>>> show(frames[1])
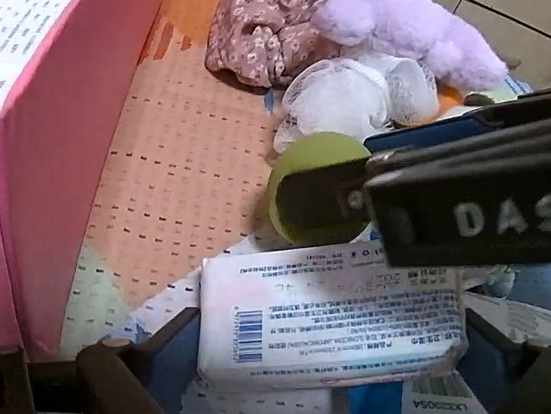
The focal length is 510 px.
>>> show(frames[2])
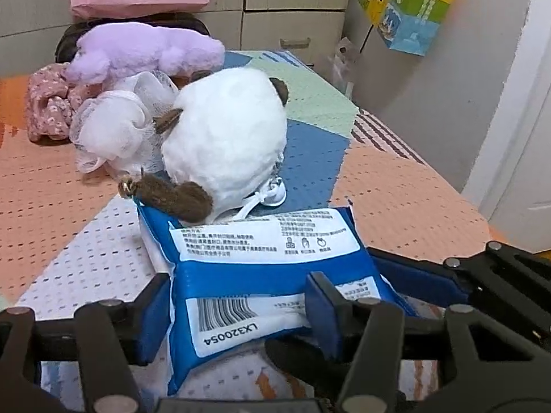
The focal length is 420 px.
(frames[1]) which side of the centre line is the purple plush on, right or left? right
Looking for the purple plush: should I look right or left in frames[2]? left
